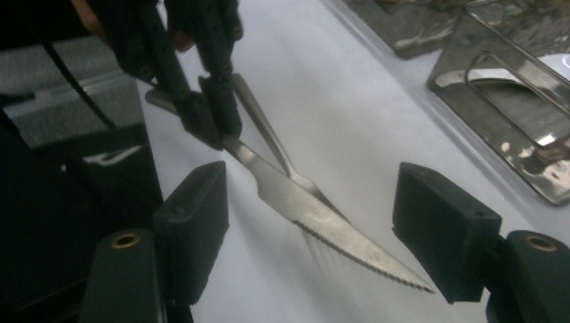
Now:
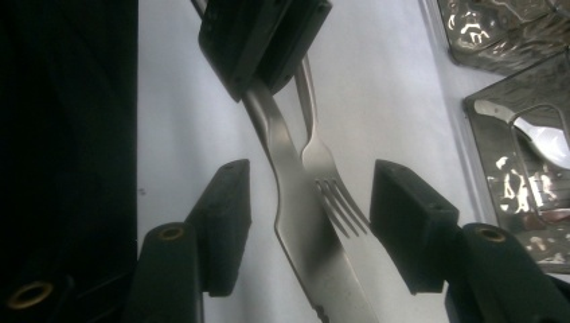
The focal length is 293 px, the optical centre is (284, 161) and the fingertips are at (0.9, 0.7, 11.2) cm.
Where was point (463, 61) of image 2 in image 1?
[412, 54]
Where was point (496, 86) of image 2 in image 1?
[444, 58]
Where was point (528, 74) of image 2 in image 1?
[456, 37]
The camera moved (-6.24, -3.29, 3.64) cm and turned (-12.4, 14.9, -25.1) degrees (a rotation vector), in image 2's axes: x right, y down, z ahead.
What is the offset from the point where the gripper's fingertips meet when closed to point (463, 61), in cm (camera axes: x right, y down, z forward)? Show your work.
Match in image 1: (412, 54)
Lens distortion: small
Without the rotation = (412, 54) rotated by (12.4, -14.9, 25.1) degrees = (383, 42)
Shift in x = 383 - 463 = -80 px
Pixels from centre = 383 - 284 = 99 px
Depth = (focal length · move right - pixels from centre · move ahead) / shift = (293 · (-6.24) - 99 · 3.64) / (-80) = (-1828.32 - 360.36) / (-80) = -2188.68 / (-80) = 27.4 cm
Right of the camera ≈ 16.9 cm
Down from the camera ≈ -9.5 cm
From the fingertips = (right, down, depth) - fingertips = (16.9, -9.5, 27.4) - (0.9, 0.7, 11.2) = (16.0, -10.2, 16.2) cm
If I closed now, would that point be between the fingertips? no
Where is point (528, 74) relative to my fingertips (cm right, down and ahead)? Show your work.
Match in image 1: (456, 37)
Lens distortion: small
Without the rotation = (456, 37) rotated by (12.4, -14.9, 25.1) degrees = (423, 48)
Shift in x = 423 - 528 = -105 px
Pixels from centre = 423 - 284 = 139 px
Depth = (focal length · move right - pixels from centre · move ahead) / shift = (293 · (-6.24) - 139 · 3.64) / (-105) = (-1828.32 - 505.96) / (-105) = -2334.28 / (-105) = 22.2 cm
Right of the camera ≈ 18.7 cm
Down from the camera ≈ -6.7 cm
From the fingertips = (right, down, depth) - fingertips = (18.7, -6.7, 22.2) - (0.9, 0.7, 11.2) = (17.8, -7.4, 11.0) cm
If I closed now, would that point be between the fingertips? no
